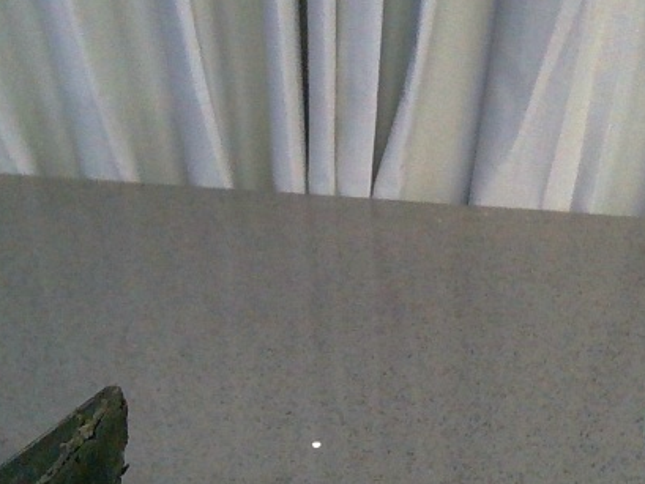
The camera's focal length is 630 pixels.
Question: Find the depth of point column 376, row 224.
Answer: 0.624 meters.

Question: hey which is further back, point column 5, row 57 or point column 78, row 431
Answer: Point column 5, row 57.

Question: Can you tell how far point column 199, row 123 is from the camera?
Answer: 0.682 meters.

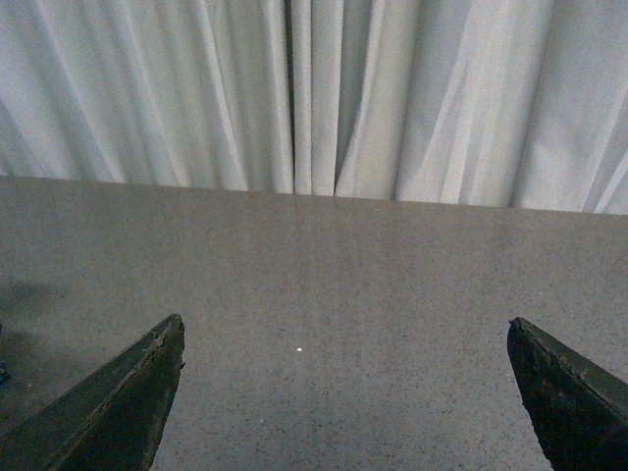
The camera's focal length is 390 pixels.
Question: Find the depth of point column 402, row 156.
Answer: 0.611 meters.

Question: hey which is further back, point column 151, row 427 or point column 61, row 81
Answer: Point column 61, row 81.

Question: Can you tell how far point column 226, row 267 is from the camera?
Answer: 0.514 meters.

